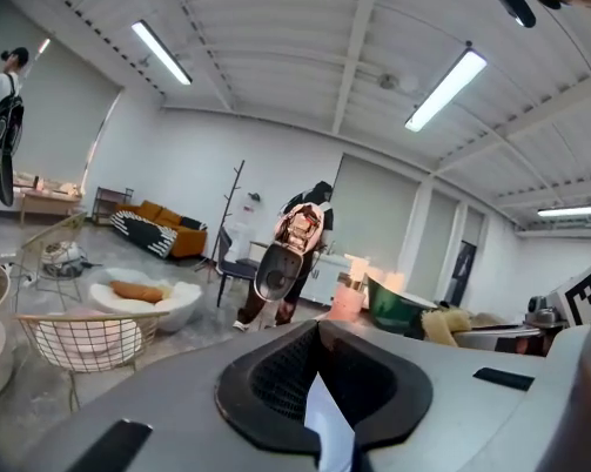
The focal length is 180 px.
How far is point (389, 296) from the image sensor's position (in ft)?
6.879

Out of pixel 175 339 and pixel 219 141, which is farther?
pixel 219 141

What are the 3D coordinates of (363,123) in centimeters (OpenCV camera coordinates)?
(105.3, -179.7, 242.5)

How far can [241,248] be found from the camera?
2619 mm

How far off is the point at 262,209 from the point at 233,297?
4.792ft

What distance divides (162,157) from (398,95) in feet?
13.514

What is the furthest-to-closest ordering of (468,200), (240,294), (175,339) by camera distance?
(468,200)
(240,294)
(175,339)

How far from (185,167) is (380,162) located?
11.795 feet

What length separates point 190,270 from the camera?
93.48 inches

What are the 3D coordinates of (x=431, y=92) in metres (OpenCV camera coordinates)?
(1.208, -1.326, 1.072)

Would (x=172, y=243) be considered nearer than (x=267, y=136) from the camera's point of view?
Yes

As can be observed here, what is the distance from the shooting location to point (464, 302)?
8.925 feet

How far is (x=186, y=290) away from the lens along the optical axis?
4.517 ft

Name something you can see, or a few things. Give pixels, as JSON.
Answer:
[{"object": "plate", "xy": [329, 442]}]

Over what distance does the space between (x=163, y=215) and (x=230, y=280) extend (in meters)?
1.802

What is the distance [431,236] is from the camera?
284.5 cm

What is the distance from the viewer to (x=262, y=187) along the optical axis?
291.3 cm

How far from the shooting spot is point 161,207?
9.592 ft
